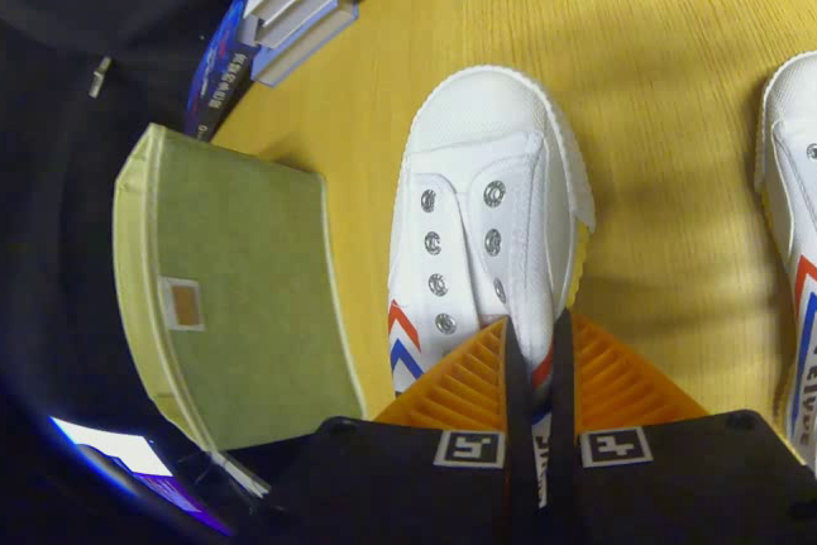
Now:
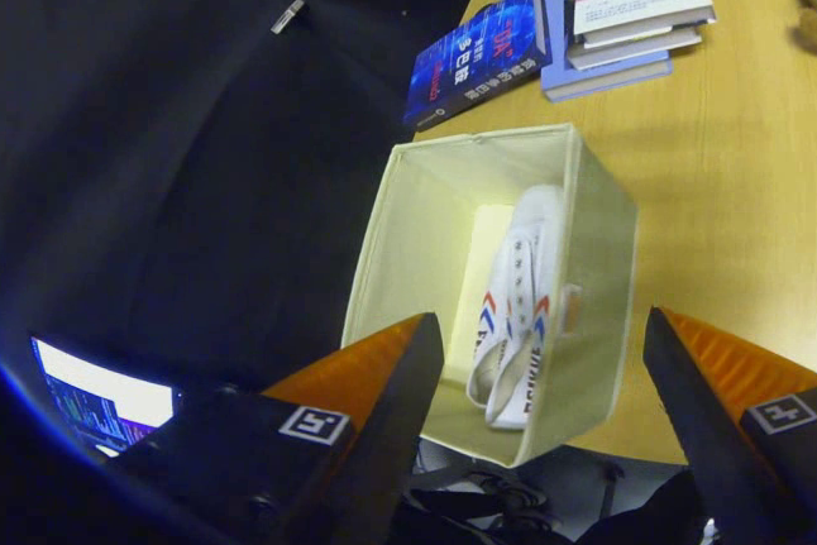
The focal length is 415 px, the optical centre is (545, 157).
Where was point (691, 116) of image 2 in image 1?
[368, 62]
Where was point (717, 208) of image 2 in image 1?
[393, 159]
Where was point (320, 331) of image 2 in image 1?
hidden
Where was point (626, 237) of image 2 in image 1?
[304, 217]
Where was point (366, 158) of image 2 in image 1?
hidden
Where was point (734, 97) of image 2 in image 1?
[407, 25]
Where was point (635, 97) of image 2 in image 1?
[326, 59]
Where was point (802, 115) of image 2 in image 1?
[477, 18]
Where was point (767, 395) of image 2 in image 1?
on the gripper
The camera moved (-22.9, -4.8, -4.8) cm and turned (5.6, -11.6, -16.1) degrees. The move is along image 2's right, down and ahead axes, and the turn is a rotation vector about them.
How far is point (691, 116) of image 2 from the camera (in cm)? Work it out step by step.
Match in image 1: (368, 62)
Lens distortion: too large to triangulate
Estimated depth: about 45.1 cm
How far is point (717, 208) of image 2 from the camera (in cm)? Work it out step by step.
Match in image 1: (393, 159)
Lens distortion: too large to triangulate
Estimated depth: about 38.8 cm
